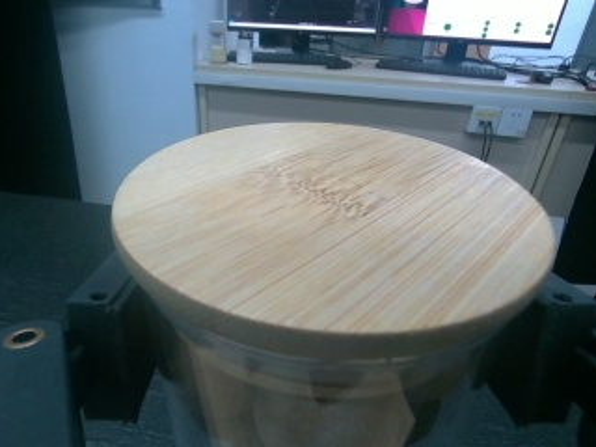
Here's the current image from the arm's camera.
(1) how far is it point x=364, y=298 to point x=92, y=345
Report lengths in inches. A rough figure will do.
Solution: 2
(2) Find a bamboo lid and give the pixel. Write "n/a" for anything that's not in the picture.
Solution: x=334, y=231
